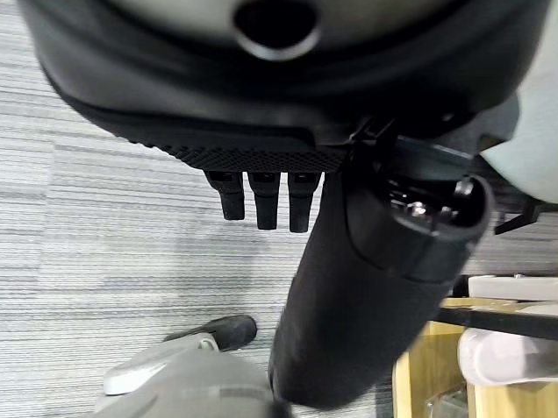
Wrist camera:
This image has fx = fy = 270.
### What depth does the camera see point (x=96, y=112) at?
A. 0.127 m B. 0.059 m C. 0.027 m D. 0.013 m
B

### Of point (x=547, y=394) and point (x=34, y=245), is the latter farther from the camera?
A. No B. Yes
B

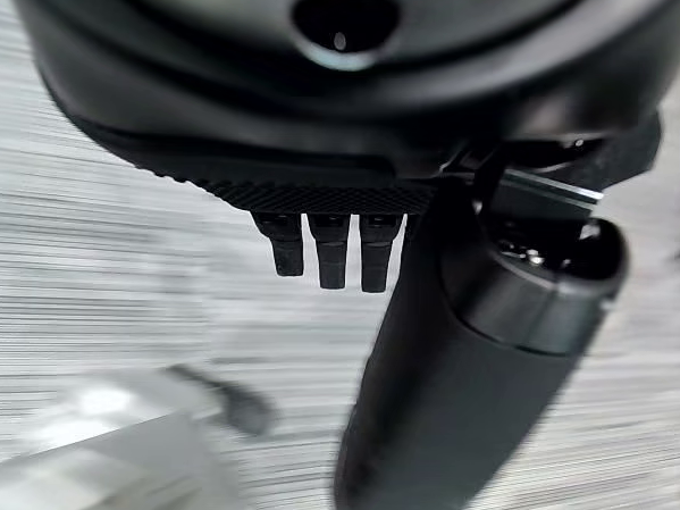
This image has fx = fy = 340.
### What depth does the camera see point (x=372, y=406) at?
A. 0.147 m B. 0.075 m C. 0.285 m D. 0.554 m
B

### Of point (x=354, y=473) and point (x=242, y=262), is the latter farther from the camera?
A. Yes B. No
A

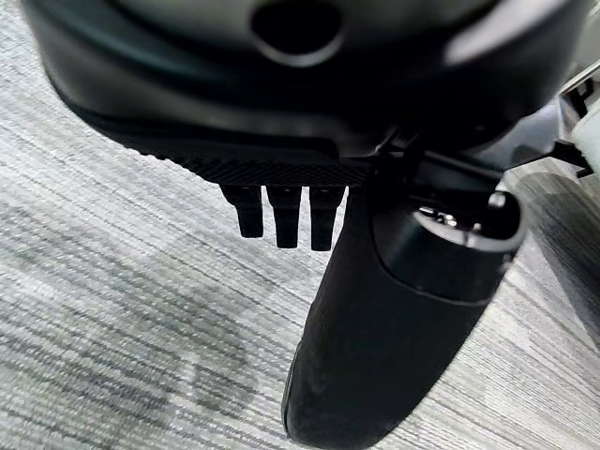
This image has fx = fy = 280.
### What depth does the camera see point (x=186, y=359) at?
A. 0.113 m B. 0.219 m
B

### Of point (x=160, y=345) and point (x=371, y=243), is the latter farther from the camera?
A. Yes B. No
B

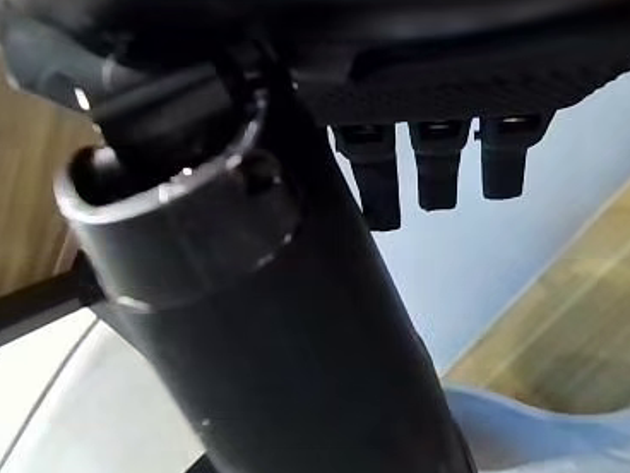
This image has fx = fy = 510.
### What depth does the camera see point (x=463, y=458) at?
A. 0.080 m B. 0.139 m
A

